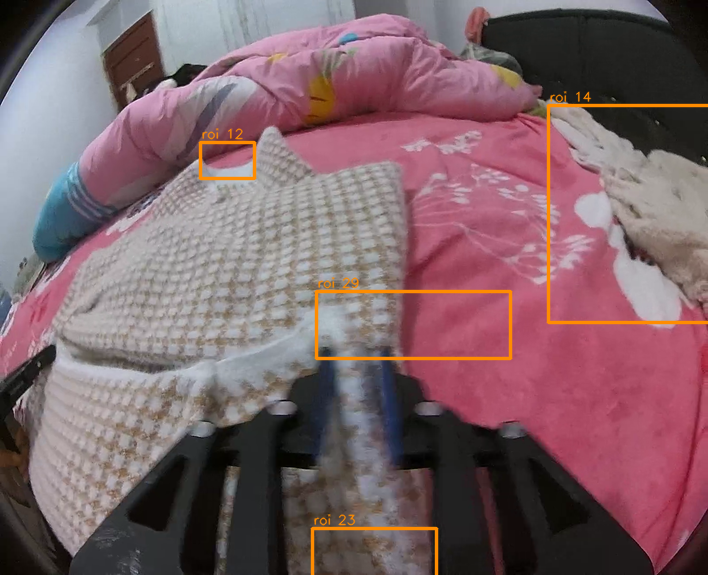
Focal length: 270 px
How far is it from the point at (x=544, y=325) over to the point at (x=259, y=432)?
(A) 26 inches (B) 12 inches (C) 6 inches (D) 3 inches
C
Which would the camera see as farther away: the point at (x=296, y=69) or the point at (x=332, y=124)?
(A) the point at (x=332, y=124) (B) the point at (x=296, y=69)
A
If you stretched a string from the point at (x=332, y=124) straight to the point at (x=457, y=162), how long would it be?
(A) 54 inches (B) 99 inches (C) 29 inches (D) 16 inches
D
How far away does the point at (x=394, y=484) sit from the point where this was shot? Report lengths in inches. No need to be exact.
3 inches
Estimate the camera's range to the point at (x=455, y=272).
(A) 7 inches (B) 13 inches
A
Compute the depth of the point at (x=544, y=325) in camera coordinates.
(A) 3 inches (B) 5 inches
B
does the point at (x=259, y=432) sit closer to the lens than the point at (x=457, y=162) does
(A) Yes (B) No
A
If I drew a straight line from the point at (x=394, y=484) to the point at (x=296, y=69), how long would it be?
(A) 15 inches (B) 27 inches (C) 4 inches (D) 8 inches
B
